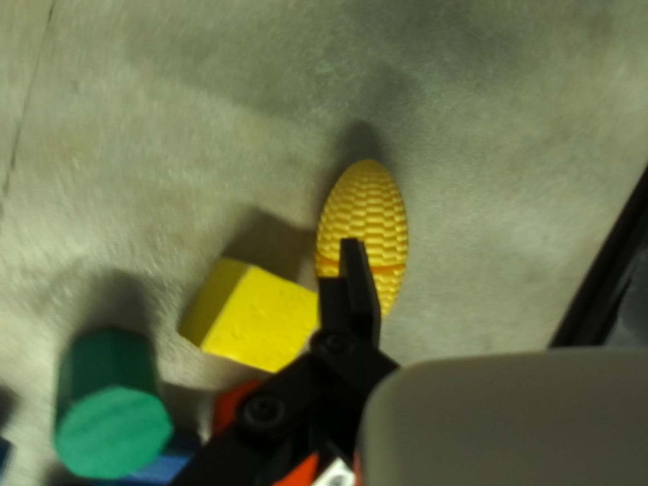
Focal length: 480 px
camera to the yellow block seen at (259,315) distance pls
I'd estimate 18.3 centimeters.
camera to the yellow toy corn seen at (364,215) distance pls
I'd estimate 18.5 centimeters.
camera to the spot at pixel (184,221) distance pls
I'd estimate 18.6 centimeters.
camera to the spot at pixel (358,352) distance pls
I'd estimate 10.5 centimeters.
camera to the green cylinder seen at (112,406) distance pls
I'd estimate 15.6 centimeters.
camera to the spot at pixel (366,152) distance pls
I'd estimate 20.9 centimeters.
